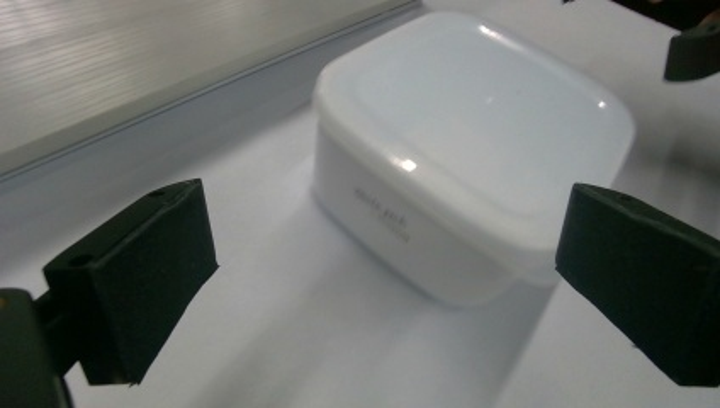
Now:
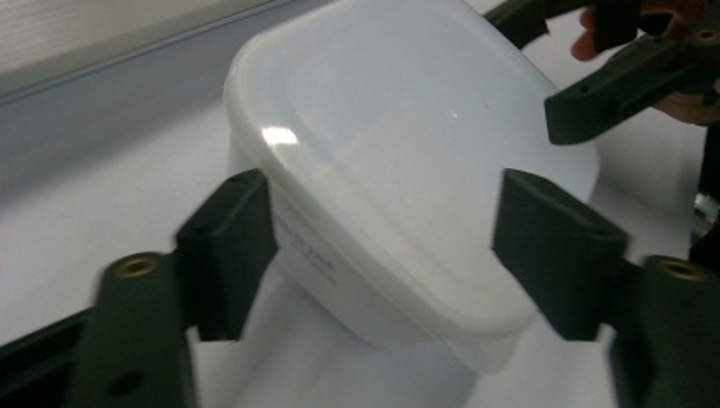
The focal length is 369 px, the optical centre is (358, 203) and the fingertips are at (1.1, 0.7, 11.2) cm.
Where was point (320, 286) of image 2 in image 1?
[393, 248]
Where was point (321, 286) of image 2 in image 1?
[395, 247]
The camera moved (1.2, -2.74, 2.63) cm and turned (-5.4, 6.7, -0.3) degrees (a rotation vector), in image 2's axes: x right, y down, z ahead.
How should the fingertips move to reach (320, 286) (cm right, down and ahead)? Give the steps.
In image 1: (393, 248)
Lens distortion: small
Without the rotation = (393, 248) rotated by (5.4, -6.7, 0.3) degrees = (349, 213)
Parallax in y = 213 - 286 = -73 px
Pixels from centre = 213 - 203 = 10 px
Depth = (focal length * move down - pixels from centre * move ahead) / parallax = (369 * (-2.74) - 10 * 2.63) / (-73) = (-1011.06 - 26.3) / (-73) = -1037.36 / (-73) = 14.2 cm
Right of the camera = (x - centre x) * depth / focal length = (320 - 358) * 14.2 / 369 = -1.5 cm
Down from the camera = (y - centre y) * depth / focal length = (286 - 203) * 14.2 / 369 = 3.2 cm
From the fingertips = (right, down, depth) - fingertips = (-1.5, 3.2, 14.2) - (1.1, 0.7, 11.2) = (-2.6, 2.5, 3.0) cm
Between the fingers? no
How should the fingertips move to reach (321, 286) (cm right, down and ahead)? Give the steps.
In image 1: (395, 247)
Lens distortion: small
Without the rotation = (395, 247) rotated by (5.4, -6.7, 0.3) degrees = (351, 212)
Parallax in y = 212 - 286 = -74 px
Pixels from centre = 212 - 203 = 9 px
Depth = (focal length * move down - pixels from centre * move ahead) / parallax = (369 * (-2.74) - 9 * 2.63) / (-74) = (-1011.06 - 23.67) / (-74) = -1034.73 / (-74) = 14.0 cm
Right of the camera = (x - centre x) * depth / focal length = (321 - 358) * 14.0 / 369 = -1.4 cm
Down from the camera = (y - centre y) * depth / focal length = (286 - 203) * 14.0 / 369 = 3.1 cm
From the fingertips = (right, down, depth) - fingertips = (-1.4, 3.1, 14.0) - (1.1, 0.7, 11.2) = (-2.5, 2.4, 2.8) cm
Between the fingers? no
